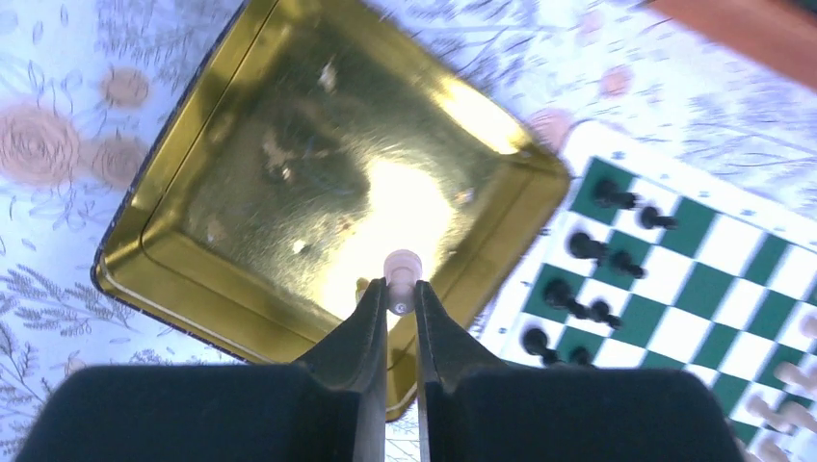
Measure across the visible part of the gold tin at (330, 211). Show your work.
Real size ≈ 17.1 cm
Edge pixels: (177, 110), (480, 310)
Size in pixels = √((480 − 177)² + (310 − 110)²) = 363 px
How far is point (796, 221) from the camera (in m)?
0.297
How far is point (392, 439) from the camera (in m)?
0.293
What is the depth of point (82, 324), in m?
0.238
